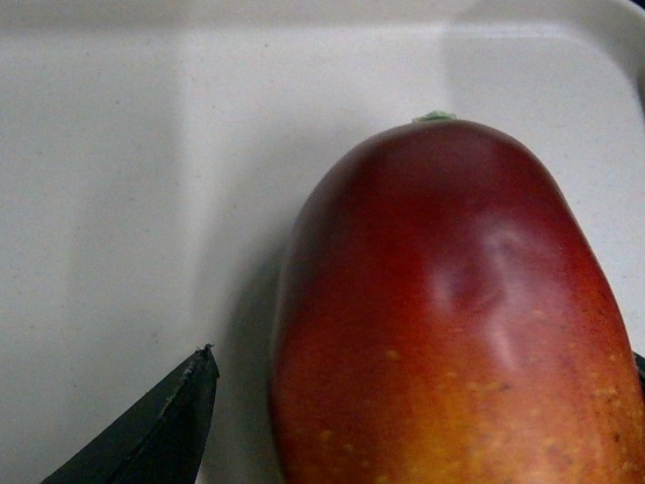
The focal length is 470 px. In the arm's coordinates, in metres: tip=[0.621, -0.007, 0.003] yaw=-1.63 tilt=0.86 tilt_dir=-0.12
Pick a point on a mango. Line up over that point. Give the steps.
Mango: pixel (454, 332)
Where the gripper would land: (401, 354)
Gap right in the image ≈ 0.002 m
Gap up in the image ≈ -0.002 m
Image right, in the arm's axes = (cos(yaw), sin(yaw)) = (cos(-1.63), sin(-1.63)) = (-0.059, -0.998)
Image up, in the arm's axes = (-sin(yaw), cos(yaw)) = (0.998, -0.059)
Move = gap right * image right + gap up * image up = 0.002 * (-0.059, -0.998) + (-0.002) * (0.998, -0.059) = (-0.002, -0.002) m
New position = tip + move = (0.621, -0.007) + (-0.002, -0.002) = (0.619, -0.009) m
Length of the move = sqrt((-0.002)^2 + (-0.002)^2) = 0.003 m
Already lined up (within 0.02 m)? 0.003 < 0.02, so yes
